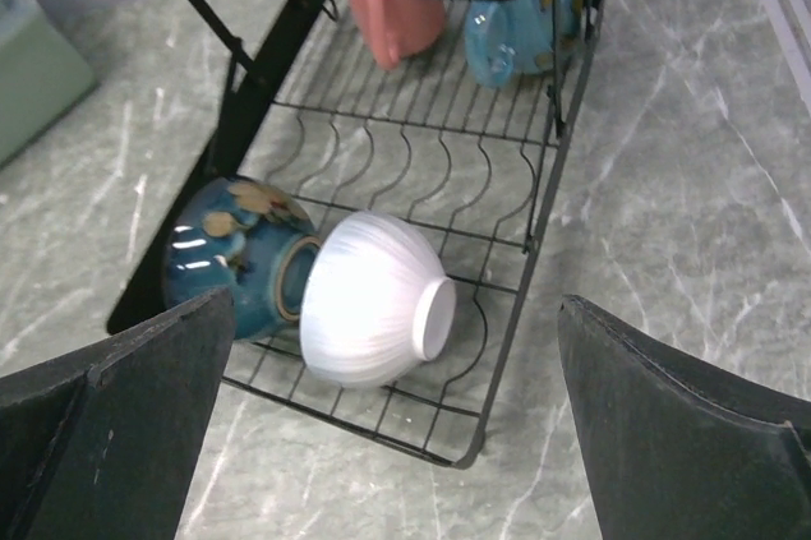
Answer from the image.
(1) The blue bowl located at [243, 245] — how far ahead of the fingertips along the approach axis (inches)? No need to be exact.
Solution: 5
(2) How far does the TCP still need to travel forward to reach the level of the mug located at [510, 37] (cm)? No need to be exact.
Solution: 32
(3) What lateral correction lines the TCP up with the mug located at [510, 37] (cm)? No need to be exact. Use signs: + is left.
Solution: -8
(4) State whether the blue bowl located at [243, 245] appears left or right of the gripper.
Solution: left
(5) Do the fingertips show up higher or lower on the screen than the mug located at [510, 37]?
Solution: lower
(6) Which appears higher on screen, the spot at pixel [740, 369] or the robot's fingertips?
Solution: the robot's fingertips
